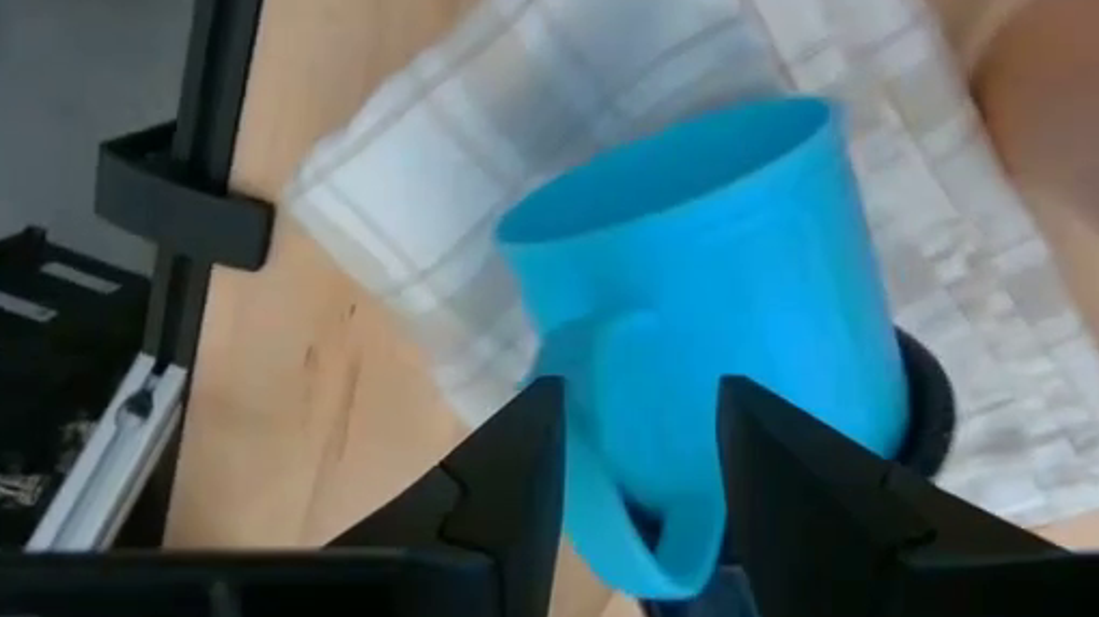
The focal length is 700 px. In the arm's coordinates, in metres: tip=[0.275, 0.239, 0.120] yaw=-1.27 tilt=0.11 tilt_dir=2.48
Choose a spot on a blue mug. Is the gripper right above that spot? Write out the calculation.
Blue mug: pixel (688, 249)
Spot straight below the gripper: (651, 325)
Error right in the image ≈ 0.007 m
Error up in the image ≈ 0.015 m
Image right, in the arm's axes = (cos(yaw), sin(yaw)) = (cos(-1.27), sin(-1.27)) = (0.296, -0.955)
Image up, in the arm's axes = (-sin(yaw), cos(yaw)) = (0.955, 0.296)
Move = error right * image right + error up * image up = 0.007 * (0.296, -0.955) + 0.015 * (0.955, 0.296) = (0.016, -0.002) m
New position = tip + move = (0.275, 0.239) + (0.016, -0.002) = (0.291, 0.237) m
Distance to move = sqrt(0.016^2 + (-0.002)^2) = 0.016 m
Lined up (within 0.02 m)? 0.016 < 0.02, so yes
